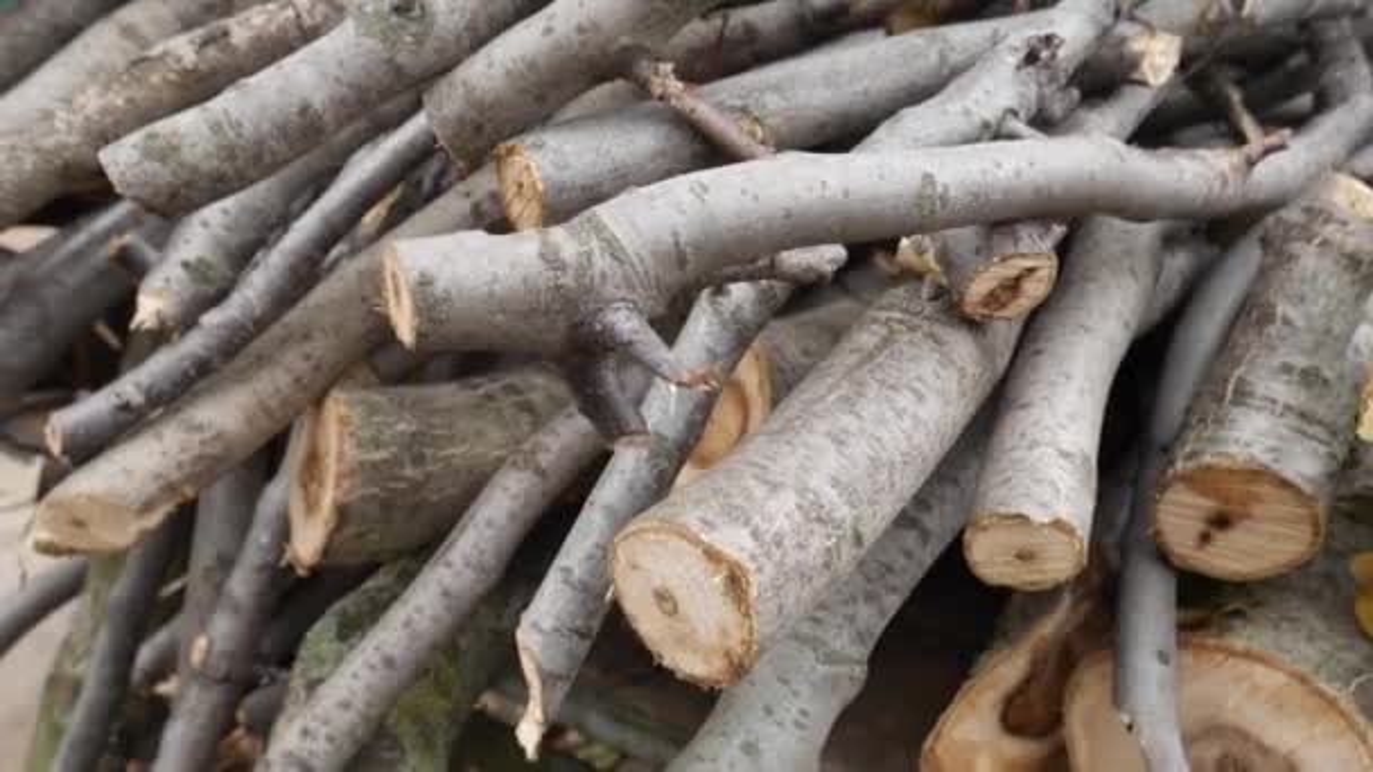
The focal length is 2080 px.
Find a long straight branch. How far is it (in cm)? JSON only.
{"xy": [247, 294], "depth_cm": 132.1}
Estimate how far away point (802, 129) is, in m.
1.315
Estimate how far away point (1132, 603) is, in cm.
120.7
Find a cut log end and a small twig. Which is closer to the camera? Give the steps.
Cut log end: pixel (315, 484), depth ≈ 136.7 cm
Small twig: pixel (694, 109), depth ≈ 121.6 cm
Comparison: 121.6 < 136.7
Closer: small twig
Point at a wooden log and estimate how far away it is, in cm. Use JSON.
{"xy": [1062, 411], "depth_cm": 116.4}
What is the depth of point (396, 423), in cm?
134.5
